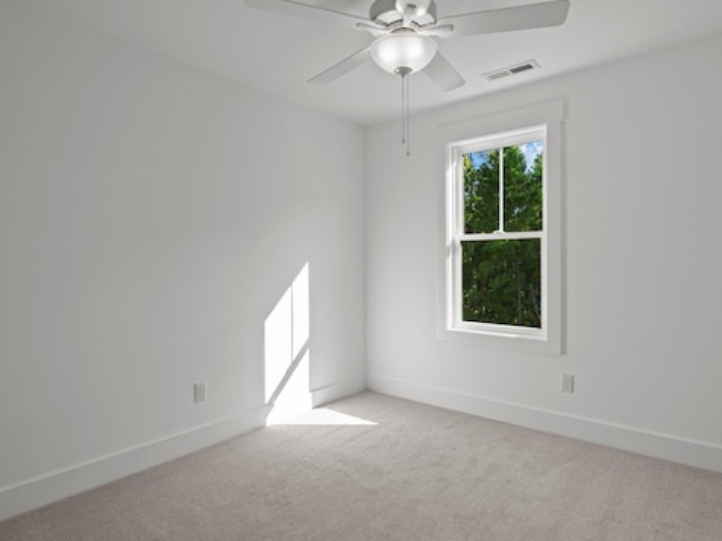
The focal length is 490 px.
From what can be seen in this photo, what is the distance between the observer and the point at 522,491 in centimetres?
254

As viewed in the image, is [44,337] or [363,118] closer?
[44,337]

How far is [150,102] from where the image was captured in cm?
290

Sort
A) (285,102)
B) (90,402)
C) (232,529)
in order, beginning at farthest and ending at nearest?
1. (285,102)
2. (90,402)
3. (232,529)

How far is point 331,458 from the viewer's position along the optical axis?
9.77 ft

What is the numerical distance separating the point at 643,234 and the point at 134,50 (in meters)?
3.21

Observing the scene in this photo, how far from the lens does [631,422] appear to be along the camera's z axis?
9.97 ft

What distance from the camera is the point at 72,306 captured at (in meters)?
2.58

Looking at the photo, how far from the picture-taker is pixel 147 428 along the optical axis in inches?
115

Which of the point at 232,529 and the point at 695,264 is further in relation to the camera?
the point at 695,264

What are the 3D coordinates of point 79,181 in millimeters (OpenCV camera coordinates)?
(-1493, -477, 2602)

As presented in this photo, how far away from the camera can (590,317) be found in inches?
126

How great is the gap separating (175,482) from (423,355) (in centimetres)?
212

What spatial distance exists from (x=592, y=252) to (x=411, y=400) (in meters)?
1.88

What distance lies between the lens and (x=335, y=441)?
10.6 feet

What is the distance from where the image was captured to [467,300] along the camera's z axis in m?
3.95

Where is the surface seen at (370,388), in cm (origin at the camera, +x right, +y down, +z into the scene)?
(9, 107, 447)

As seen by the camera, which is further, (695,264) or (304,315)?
(304,315)

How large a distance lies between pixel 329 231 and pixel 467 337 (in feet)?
4.66

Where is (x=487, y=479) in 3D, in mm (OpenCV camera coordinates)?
(689, 1136, 2680)

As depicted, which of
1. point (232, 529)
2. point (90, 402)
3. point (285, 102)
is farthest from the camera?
point (285, 102)

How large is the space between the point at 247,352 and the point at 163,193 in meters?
1.22

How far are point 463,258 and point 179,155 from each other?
2.25 metres
